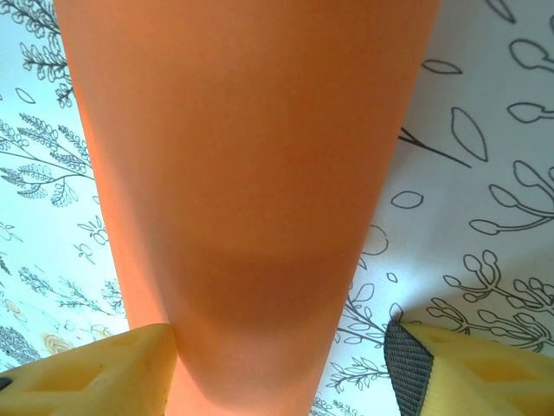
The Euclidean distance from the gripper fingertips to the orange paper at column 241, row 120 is 63 mm.
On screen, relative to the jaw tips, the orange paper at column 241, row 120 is higher.
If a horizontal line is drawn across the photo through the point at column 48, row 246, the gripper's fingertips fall below it.
